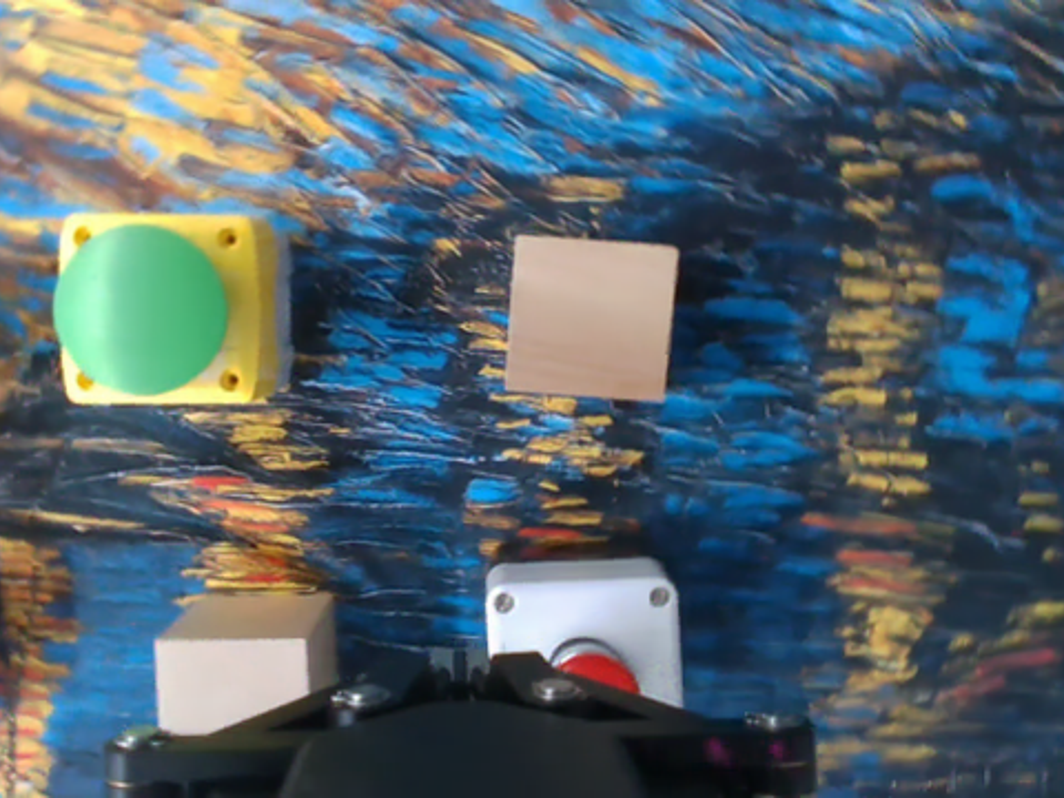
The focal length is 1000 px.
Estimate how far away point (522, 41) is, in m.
0.421
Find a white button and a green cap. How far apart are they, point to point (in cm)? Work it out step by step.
White button: at (581, 632), depth ≈ 37.2 cm
Green cap: at (145, 300), depth ≈ 34.9 cm
Difference in the image plane ≈ 19.6 cm
Depth difference = 37.2 − 34.9 = 2.3 cm
Distance = √(difference in the image plane² + depth difference²) = √(19.6² + 2.3²) = 19.7 cm
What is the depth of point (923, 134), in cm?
41.8
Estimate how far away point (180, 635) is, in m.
0.395
